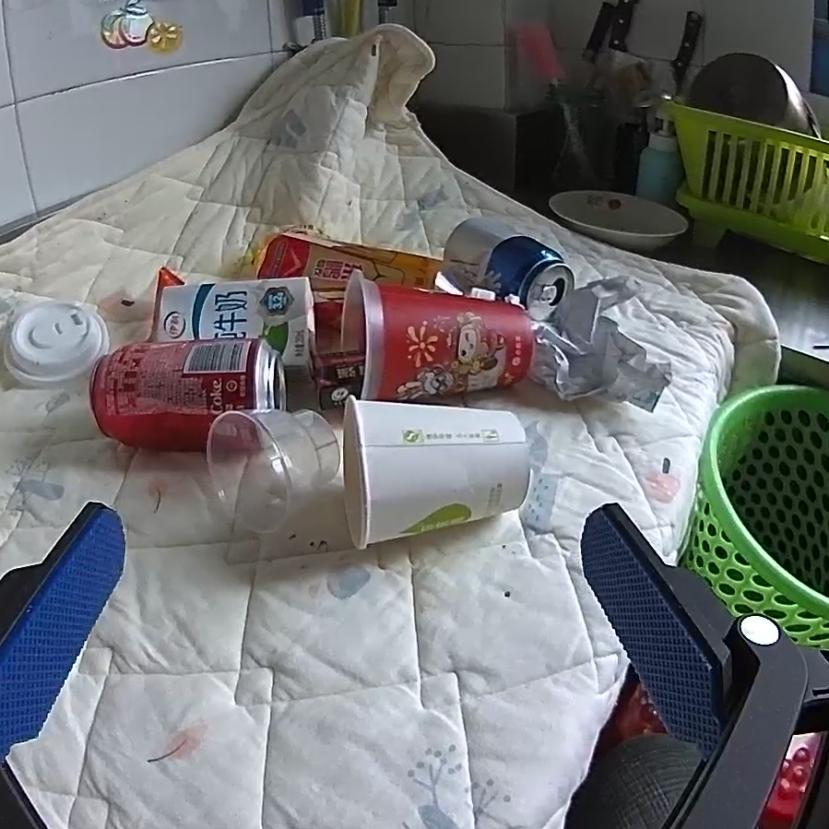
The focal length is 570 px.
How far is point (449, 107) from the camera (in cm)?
84.7
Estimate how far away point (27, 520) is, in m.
0.29
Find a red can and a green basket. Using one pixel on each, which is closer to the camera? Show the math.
Red can: pixel (156, 396), depth ≈ 31.0 cm
Green basket: pixel (822, 520), depth ≈ 41.9 cm
Depths: 31.0 < 41.9
Answer: red can
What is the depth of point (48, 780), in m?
0.16
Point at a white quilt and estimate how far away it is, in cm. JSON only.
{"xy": [300, 741], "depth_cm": 18.7}
